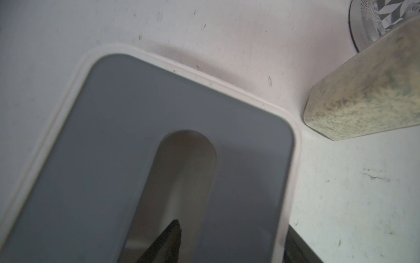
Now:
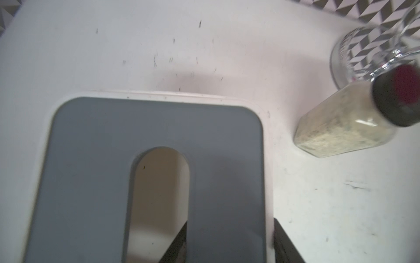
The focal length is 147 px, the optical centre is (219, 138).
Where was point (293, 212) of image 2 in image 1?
[300, 212]
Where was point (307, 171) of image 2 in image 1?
[318, 158]
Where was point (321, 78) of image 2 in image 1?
[337, 36]
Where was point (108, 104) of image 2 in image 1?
moved
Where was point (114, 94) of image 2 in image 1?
moved
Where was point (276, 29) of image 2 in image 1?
out of view
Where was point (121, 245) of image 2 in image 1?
moved
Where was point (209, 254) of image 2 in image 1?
moved
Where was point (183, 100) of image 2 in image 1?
moved
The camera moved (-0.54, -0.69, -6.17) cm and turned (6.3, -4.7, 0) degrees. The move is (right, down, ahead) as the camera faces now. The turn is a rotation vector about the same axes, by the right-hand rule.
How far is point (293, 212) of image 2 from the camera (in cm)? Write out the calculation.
Same point in image 1: (300, 212)
Lens distortion: small, but non-square pixels can throw off triangulation
Depth by eye ≈ 19.3 cm
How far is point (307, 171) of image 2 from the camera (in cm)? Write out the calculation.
Same point in image 1: (318, 158)
Lens distortion: small
With the camera's turn undone = (318, 158) rotated by (-6.3, 4.7, 0) degrees = (339, 177)
Parallax in x = 339 - 307 = 32 px
Pixels from centre = 339 - 219 = 120 px
Depth = (focal length * move right - pixels from centre * move ahead) / parallax = (147 * (-0.54) - 120 * (-6.17)) / 32 = (-79.38 - (-740.4)) / 32 = 661.02 / 32 = 20.7 cm
